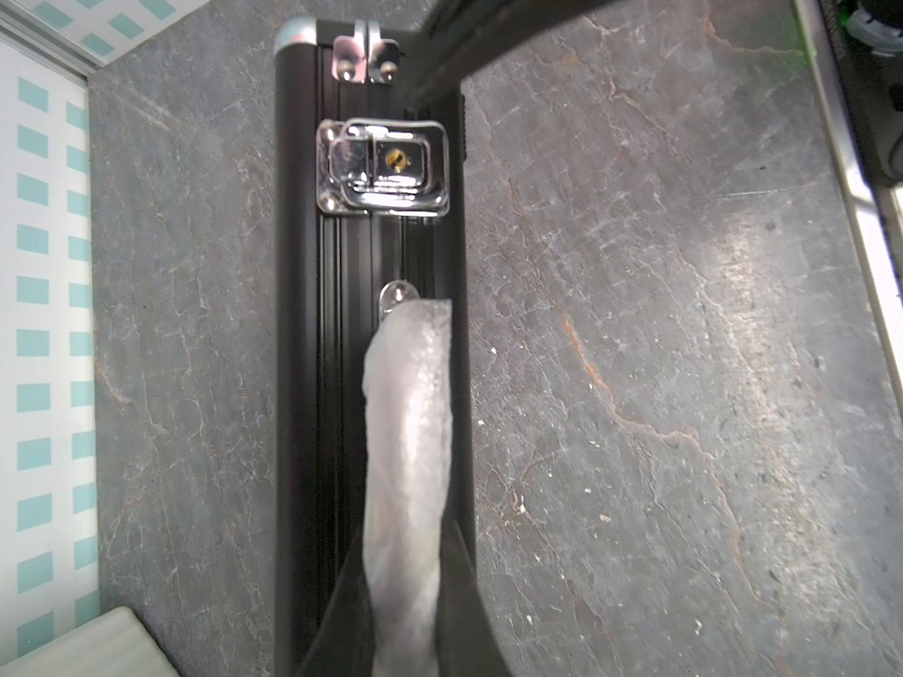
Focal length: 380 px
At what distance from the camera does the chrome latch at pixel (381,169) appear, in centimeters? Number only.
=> 11.7
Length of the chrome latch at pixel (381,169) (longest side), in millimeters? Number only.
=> 40
